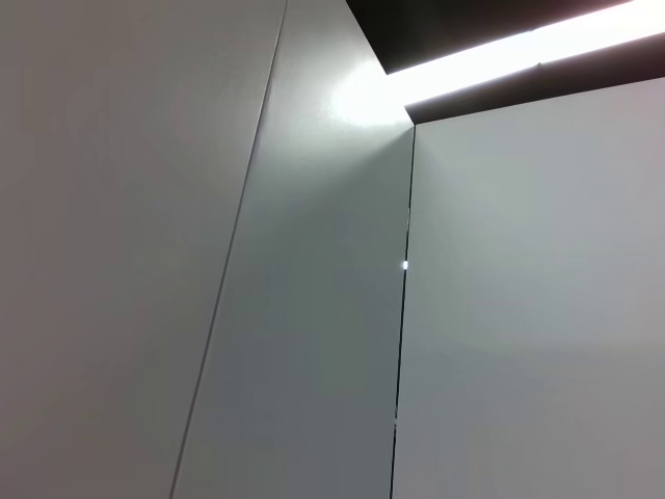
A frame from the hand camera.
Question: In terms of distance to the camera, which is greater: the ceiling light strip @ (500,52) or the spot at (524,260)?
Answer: The ceiling light strip @ (500,52)

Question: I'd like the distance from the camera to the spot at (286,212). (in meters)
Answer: Roughly 0.680 m

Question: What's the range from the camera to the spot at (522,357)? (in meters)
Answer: Roughly 0.823 m

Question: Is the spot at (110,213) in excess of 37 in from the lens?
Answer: No

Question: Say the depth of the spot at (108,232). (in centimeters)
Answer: Roughly 45.3 cm

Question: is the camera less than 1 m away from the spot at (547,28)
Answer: No

